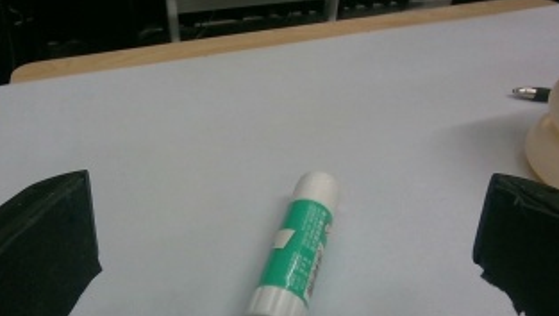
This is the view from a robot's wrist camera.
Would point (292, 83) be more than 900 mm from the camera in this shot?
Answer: No
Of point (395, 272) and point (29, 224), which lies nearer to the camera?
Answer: Point (29, 224)
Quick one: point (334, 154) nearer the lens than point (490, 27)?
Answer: Yes
